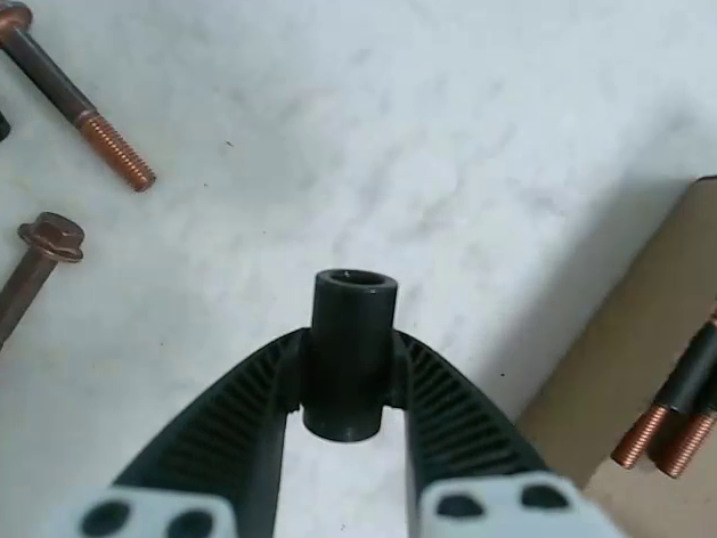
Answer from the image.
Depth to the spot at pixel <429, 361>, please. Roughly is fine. 12cm
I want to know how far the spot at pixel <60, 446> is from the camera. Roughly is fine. 19cm
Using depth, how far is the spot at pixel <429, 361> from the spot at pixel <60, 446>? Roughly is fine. 15cm
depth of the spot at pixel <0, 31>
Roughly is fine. 17cm
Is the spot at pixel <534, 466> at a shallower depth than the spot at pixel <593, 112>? yes
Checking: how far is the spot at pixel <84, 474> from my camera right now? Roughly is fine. 19cm
